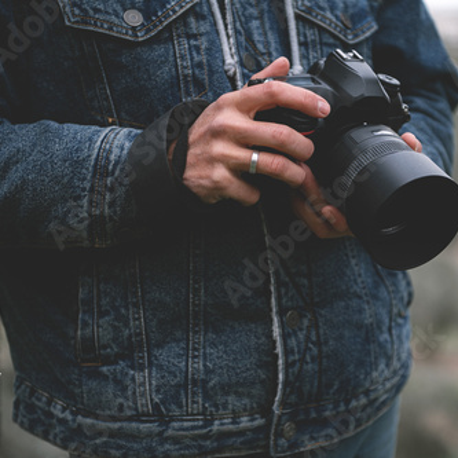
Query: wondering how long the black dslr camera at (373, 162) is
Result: Approximately 18.0 cm
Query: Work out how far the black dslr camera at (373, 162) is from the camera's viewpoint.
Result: Approximately 61.2 cm
